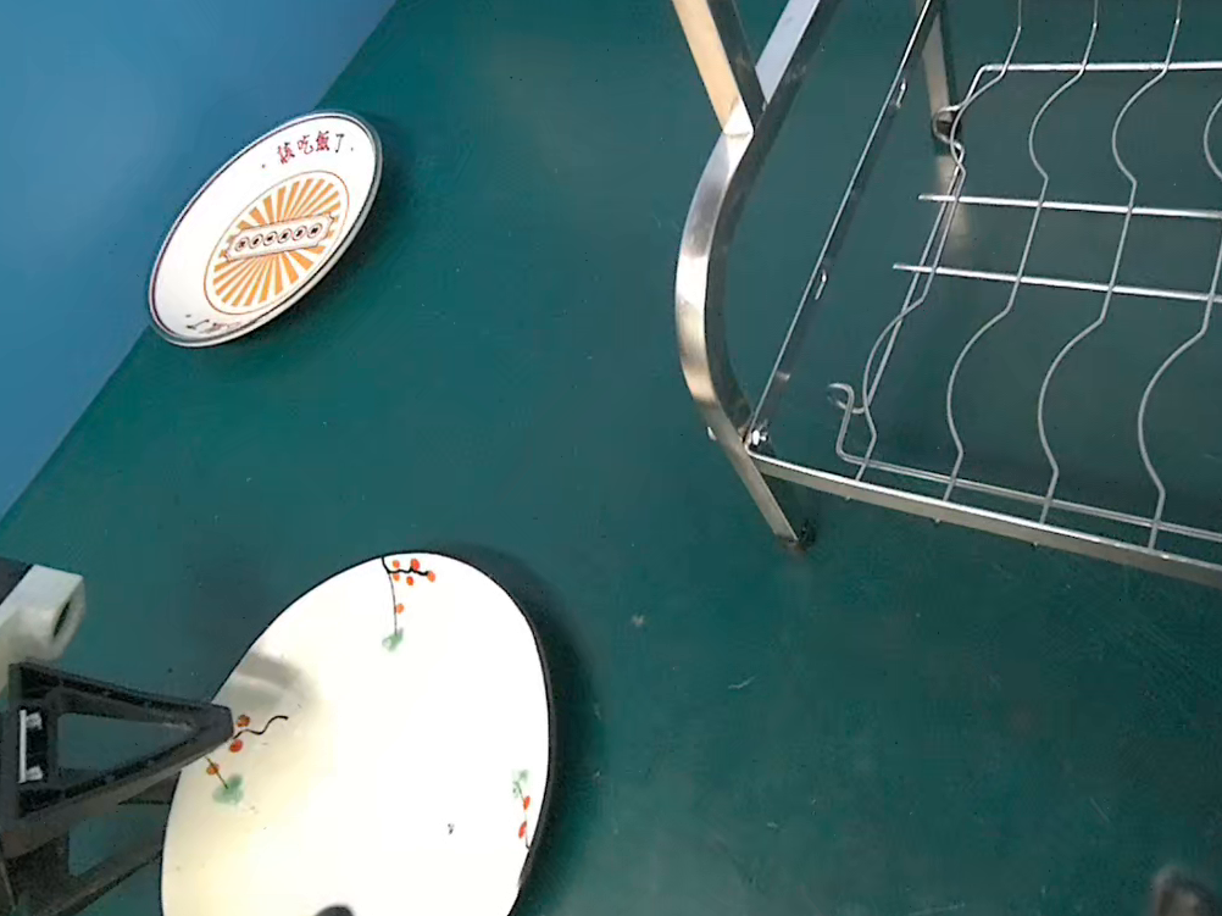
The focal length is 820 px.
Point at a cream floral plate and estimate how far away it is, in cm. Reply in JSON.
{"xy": [381, 793], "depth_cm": 36.3}
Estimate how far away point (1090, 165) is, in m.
0.395
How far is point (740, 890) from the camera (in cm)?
30.4
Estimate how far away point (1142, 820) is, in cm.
27.3
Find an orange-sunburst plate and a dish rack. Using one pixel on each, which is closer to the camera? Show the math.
Orange-sunburst plate: pixel (270, 229), depth ~ 60.5 cm
Dish rack: pixel (705, 246), depth ~ 25.2 cm
Comparison: 25.2 < 60.5
Closer: dish rack
